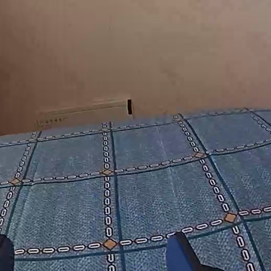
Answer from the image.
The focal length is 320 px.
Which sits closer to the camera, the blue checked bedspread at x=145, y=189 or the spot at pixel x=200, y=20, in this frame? blue checked bedspread at x=145, y=189
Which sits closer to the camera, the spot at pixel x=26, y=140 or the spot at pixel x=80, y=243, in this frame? spot at pixel x=80, y=243
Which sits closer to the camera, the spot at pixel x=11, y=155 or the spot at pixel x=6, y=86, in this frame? spot at pixel x=11, y=155
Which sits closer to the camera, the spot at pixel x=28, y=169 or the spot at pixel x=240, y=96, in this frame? spot at pixel x=28, y=169
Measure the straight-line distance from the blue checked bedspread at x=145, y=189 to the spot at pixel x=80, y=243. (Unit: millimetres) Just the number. 107
